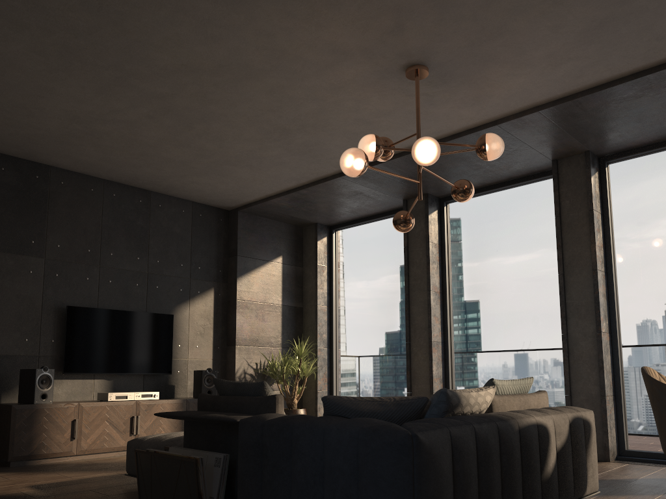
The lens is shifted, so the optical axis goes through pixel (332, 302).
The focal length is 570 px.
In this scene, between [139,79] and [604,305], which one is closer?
[139,79]

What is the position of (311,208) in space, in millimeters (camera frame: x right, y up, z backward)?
(-288, 1241, -7585)

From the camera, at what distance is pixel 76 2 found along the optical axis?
3492 millimetres

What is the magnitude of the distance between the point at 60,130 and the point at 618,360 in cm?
570

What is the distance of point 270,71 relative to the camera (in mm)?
4295

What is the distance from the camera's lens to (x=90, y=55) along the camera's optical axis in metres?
4.07

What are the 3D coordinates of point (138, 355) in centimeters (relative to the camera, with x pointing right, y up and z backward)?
(-223, -62, -658)

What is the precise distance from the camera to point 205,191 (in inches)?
278

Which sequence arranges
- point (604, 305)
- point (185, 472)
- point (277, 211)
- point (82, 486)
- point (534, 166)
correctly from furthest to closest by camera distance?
point (277, 211), point (534, 166), point (604, 305), point (82, 486), point (185, 472)

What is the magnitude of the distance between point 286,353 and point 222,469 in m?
4.92

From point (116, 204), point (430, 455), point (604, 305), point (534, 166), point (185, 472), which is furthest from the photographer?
point (116, 204)

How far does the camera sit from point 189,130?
530cm

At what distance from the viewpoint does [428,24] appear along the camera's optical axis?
373 centimetres

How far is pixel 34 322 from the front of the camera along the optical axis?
232 inches

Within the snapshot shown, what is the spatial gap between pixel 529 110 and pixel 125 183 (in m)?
4.51

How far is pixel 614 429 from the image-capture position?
215 inches

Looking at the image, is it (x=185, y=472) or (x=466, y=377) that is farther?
(x=466, y=377)

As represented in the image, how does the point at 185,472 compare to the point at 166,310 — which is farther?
the point at 166,310

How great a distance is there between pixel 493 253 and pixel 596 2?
3377mm

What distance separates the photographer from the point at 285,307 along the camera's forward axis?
814 centimetres

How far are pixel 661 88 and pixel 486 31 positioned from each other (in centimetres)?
167

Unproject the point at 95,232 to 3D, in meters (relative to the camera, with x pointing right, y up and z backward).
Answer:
(-2.66, 0.78, -6.45)

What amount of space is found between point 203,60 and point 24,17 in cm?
114
